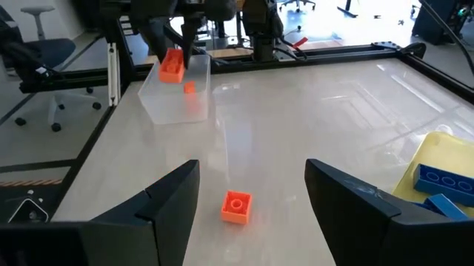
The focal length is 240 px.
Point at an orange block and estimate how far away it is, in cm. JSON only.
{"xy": [238, 200], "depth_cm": 29.5}
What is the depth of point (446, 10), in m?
2.558
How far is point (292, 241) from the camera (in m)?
0.274
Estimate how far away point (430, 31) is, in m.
2.750
